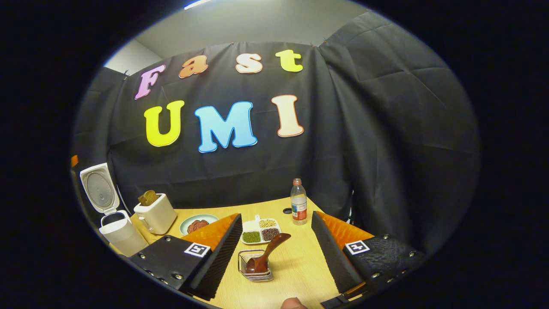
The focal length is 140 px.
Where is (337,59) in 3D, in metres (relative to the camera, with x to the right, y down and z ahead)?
(0.450, -0.786, 0.694)

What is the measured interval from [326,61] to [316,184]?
1.060 meters

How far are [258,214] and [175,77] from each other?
3.751 feet

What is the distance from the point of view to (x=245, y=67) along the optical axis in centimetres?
77.2

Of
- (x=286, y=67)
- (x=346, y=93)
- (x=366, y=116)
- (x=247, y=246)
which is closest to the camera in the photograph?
(x=247, y=246)

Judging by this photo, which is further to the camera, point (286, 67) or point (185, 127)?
point (286, 67)

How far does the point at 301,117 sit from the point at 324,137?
0.205m

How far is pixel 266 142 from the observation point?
81.1 cm

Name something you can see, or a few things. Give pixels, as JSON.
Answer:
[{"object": "rice cooker", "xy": [114, 227]}, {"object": "wooden spoon", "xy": [266, 255]}, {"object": "wire chopstick holder", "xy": [253, 271]}]

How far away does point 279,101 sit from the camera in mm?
811

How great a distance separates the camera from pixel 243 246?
1.240 ft

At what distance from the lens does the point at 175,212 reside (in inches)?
21.51

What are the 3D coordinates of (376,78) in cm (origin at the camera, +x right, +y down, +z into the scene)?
(53.5, -45.6, 46.7)

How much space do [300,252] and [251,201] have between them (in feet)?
1.757

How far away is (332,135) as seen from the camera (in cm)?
78.4

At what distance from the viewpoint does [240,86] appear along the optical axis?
76.9 cm

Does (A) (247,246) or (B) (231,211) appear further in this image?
(B) (231,211)

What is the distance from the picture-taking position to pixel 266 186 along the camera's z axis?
0.821 meters
